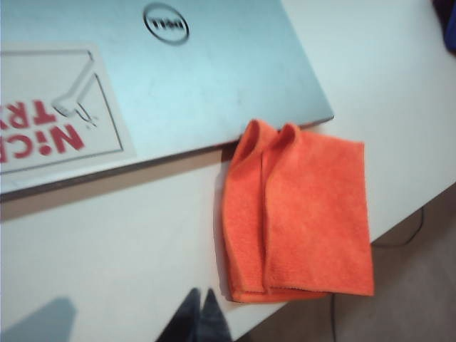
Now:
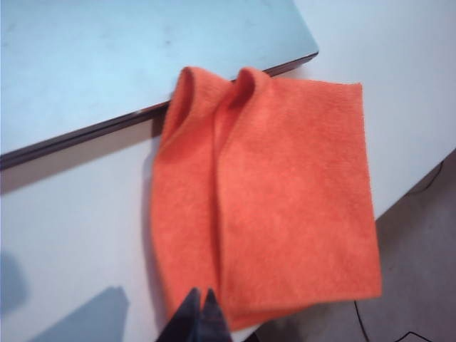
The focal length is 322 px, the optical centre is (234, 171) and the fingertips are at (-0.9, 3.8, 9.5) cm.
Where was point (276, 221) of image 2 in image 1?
[303, 229]
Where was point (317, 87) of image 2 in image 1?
[333, 141]
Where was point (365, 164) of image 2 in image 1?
[364, 200]
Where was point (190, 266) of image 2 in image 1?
[245, 251]
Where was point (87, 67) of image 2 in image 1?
[191, 111]
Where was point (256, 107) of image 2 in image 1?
[291, 150]
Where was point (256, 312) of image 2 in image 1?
[288, 289]
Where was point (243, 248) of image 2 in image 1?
[281, 243]
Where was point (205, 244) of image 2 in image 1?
[254, 238]
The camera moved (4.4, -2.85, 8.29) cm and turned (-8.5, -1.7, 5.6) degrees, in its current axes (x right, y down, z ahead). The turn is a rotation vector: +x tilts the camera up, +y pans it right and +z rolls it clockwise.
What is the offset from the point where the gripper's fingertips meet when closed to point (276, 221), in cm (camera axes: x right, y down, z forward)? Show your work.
Same point in image 1: (303, 229)
Lens distortion: small
Corrected for the turn = (303, 229) rotated by (8.5, 1.7, -5.6) degrees = (315, 174)
Disparity in y = 174 - 221 = -47 px
Pixels from centre = 174 - 171 = 3 px
Depth = (focal length · move down - pixels from centre · move ahead) / disparity = (322 · (-2.85) - 3 · 8.29) / (-47) = (-917.7 - 24.87) / (-47) = -942.57 / (-47) = 20.1 cm
Right of the camera = (x - centre x) · depth / focal length = (276 - 234) · 20.1 / 322 = 2.6 cm
Down from the camera = (y - centre y) · depth / focal length = (221 - 171) · 20.1 / 322 = 3.1 cm
Offset = (right, down, depth) - fingertips = (2.6, 3.1, 20.1) - (-0.9, 3.8, 9.5) = (3.5, -0.7, 10.6) cm
Between the fingers? no
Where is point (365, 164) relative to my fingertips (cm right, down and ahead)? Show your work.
Same point in image 1: (364, 200)
Lens distortion: small, but the point shifts too little to triangulate reliably
Depth by eye ≈ 24.1 cm
Right of the camera = (x - centre x) · depth / focal length = (365 - 234) · 24.1 / 322 = 9.8 cm
Down from the camera = (y - centre y) · depth / focal length = (164 - 171) · 24.1 / 322 = -0.5 cm
Offset = (right, down, depth) - fingertips = (9.8, -0.5, 24.1) - (-0.9, 3.8, 9.5) = (10.7, -4.3, 14.6) cm
Between the fingers? no
